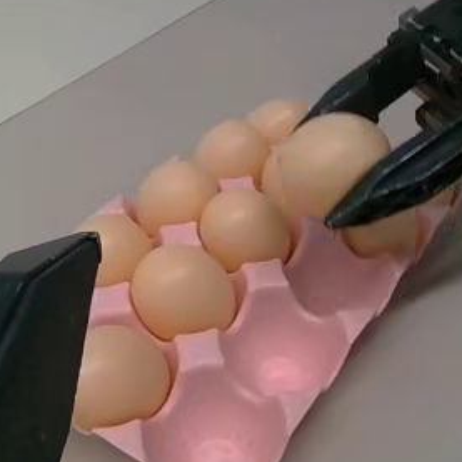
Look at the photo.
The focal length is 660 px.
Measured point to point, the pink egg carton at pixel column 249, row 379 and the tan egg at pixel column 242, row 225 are 64 mm apart.
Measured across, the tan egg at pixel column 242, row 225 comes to 38 mm.
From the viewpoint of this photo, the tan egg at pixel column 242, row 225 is 277 mm away.
